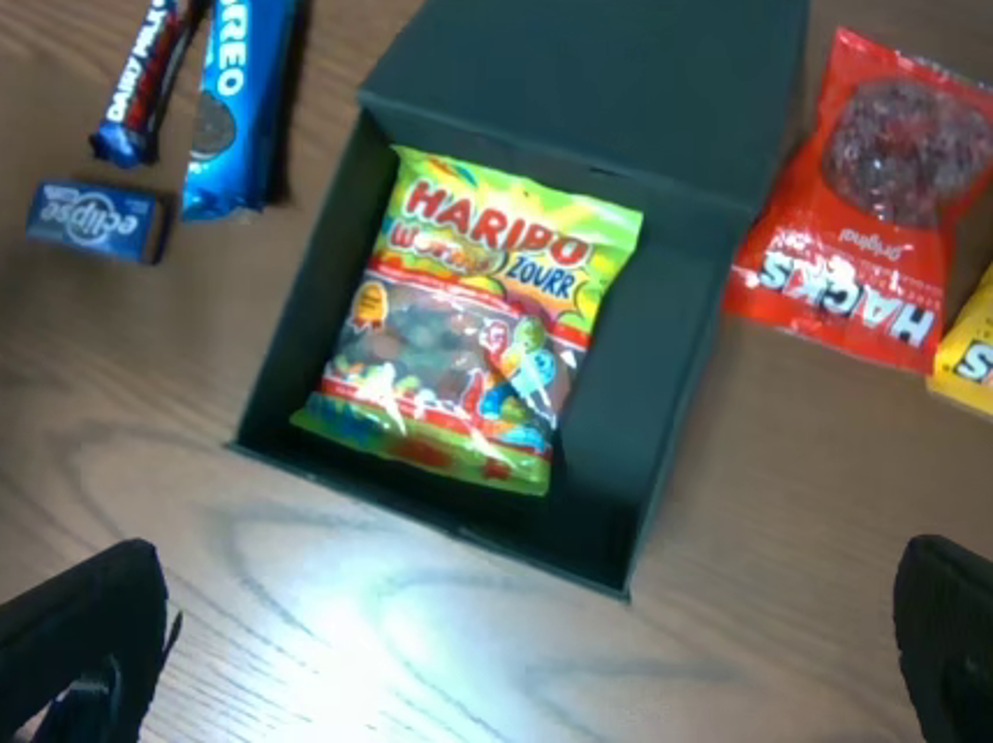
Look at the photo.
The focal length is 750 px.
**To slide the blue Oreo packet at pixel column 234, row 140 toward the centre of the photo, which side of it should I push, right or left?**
left

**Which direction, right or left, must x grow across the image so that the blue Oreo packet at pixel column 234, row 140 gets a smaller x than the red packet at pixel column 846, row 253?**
right

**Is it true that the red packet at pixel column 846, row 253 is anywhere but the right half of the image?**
no

